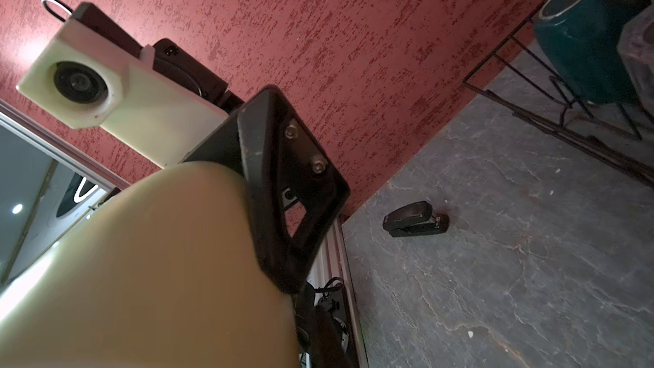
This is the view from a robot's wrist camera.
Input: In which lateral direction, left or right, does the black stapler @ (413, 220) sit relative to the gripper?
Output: right
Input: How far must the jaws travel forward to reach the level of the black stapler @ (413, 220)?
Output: about 29.9 centimetres
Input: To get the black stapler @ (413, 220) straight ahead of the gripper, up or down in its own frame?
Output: down
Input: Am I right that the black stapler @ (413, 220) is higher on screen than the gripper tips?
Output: yes
